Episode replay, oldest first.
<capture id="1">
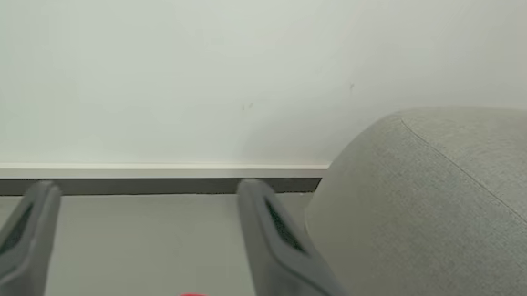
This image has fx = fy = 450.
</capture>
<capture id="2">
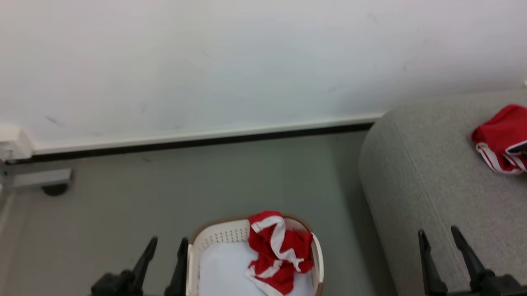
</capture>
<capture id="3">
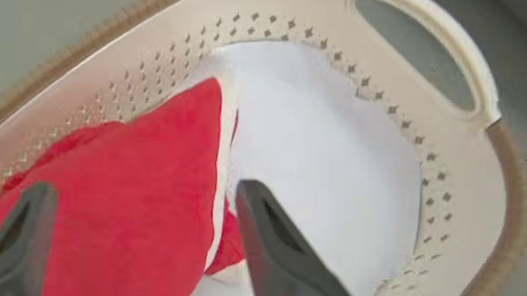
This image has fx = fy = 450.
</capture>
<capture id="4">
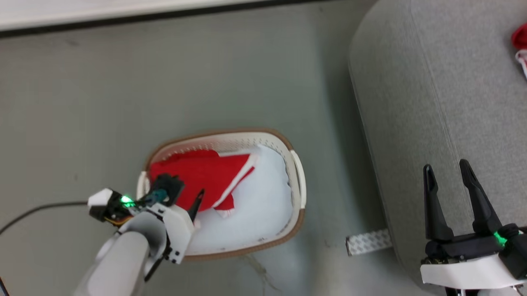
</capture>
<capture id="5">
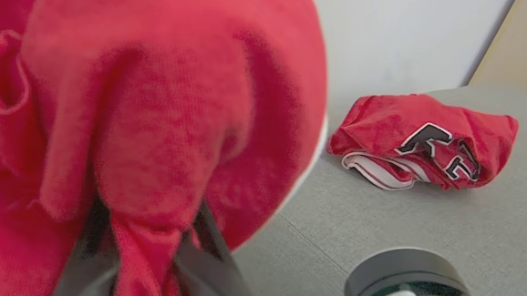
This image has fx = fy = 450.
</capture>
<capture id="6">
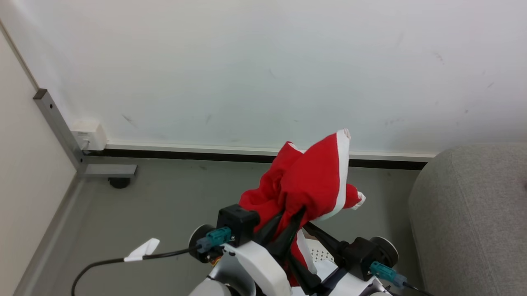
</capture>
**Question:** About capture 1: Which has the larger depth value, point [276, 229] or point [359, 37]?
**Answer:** point [359, 37]

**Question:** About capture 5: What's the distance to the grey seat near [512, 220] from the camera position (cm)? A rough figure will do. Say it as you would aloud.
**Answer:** sixty-two centimetres

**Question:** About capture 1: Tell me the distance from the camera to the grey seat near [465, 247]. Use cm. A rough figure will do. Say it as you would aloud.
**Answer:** fifty-three centimetres

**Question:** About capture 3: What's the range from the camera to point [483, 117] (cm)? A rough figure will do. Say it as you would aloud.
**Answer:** twenty-nine centimetres

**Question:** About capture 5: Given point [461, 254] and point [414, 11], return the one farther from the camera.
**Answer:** point [414, 11]

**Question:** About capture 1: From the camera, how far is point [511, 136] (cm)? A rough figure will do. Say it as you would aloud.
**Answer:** sixty-two centimetres

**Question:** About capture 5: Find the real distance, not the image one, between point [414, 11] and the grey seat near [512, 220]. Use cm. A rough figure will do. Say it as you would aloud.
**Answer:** eighty-one centimetres

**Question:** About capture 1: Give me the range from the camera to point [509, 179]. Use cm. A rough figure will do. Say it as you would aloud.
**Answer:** fifty-six centimetres

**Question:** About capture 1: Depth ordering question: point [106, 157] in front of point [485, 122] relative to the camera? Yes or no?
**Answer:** no

